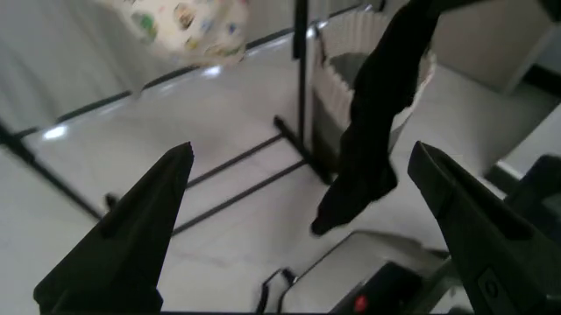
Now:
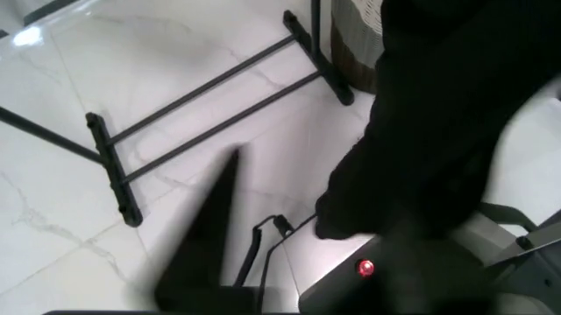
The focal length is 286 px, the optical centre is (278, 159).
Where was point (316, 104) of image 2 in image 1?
[304, 186]
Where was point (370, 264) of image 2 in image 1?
[362, 301]
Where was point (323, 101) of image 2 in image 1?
[309, 183]
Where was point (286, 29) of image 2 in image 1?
[276, 129]
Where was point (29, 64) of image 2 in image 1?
[54, 153]
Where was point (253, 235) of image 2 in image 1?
[262, 291]
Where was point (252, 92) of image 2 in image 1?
[250, 176]
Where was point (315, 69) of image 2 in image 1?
[301, 158]
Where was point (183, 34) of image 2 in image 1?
[192, 132]
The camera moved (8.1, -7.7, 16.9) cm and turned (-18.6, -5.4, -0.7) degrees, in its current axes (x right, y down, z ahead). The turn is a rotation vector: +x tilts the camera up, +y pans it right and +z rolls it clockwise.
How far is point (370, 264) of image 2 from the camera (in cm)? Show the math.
In image 1: (362, 301)
Lens distortion: small
With the camera's turn undone = (362, 301) rotated by (18.6, 5.4, 0.7) degrees = (381, 202)
Disparity in y = 202 - 264 = -62 px
Pixels from centre = 202 - 159 = 43 px
Depth = (focal length * move down - pixels from centre * move ahead) / disparity = (286 * (-7.7) - 43 * 16.9) / (-62) = (-2202.2 - 726.7) / (-62) = -2928.9 / (-62) = 47.2 cm
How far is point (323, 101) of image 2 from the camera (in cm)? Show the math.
In image 1: (309, 183)
Lens distortion: small
With the camera's turn undone = (309, 183) rotated by (18.6, 5.4, 0.7) degrees = (338, 89)
Disparity in x = 338 - 323 = 15 px
Pixels from centre = 338 - 278 = 60 px
Depth = (focal length * move right - pixels from centre * move ahead) / disparity = (286 * 8.1 - 60 * 16.9) / 15 = (2316.6 - 1014) / 15 = 1302.6 / 15 = 86.8 cm
